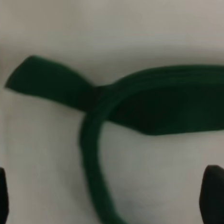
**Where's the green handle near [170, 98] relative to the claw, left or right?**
right

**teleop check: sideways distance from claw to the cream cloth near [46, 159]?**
About 47 millimetres to the left.

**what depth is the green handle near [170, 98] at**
That's 240 millimetres.

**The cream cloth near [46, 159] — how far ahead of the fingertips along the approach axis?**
About 122 millimetres, forward only.

